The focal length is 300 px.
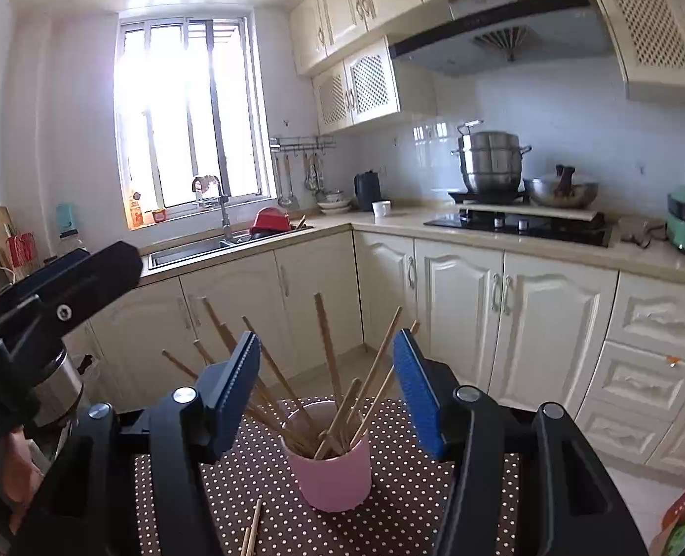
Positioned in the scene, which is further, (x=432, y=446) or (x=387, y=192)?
(x=387, y=192)

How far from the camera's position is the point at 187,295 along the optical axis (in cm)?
110.0

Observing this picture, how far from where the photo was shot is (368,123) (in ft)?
5.458

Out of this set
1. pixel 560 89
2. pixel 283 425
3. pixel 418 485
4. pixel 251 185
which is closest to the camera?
pixel 283 425

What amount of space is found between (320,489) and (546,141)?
151.6 cm

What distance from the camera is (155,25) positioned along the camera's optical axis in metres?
1.139

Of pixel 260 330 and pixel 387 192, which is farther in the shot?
pixel 387 192

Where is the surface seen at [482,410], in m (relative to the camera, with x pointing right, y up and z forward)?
(0.037, -0.035, 0.068)

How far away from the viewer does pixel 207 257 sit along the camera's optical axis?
1.141 m

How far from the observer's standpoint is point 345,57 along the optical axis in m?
1.477

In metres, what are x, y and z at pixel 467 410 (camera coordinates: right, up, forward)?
(0.033, -0.035, 0.069)

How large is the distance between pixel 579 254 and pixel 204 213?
176.6 cm

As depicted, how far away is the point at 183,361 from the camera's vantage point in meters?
1.137

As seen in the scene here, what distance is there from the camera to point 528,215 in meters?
0.935

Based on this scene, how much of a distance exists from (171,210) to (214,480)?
1.624 metres

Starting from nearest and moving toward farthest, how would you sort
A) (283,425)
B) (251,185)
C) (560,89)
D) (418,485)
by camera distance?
(283,425), (418,485), (560,89), (251,185)

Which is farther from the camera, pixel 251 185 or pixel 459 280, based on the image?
pixel 251 185

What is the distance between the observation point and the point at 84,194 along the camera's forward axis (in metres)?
1.124

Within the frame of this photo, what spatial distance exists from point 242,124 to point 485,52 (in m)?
1.510

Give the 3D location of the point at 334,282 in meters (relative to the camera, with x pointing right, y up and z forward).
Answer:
(-0.040, -0.023, 1.521)

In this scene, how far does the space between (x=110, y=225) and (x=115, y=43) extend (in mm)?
1121

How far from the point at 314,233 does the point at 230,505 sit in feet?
4.045

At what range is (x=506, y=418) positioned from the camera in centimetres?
6.8
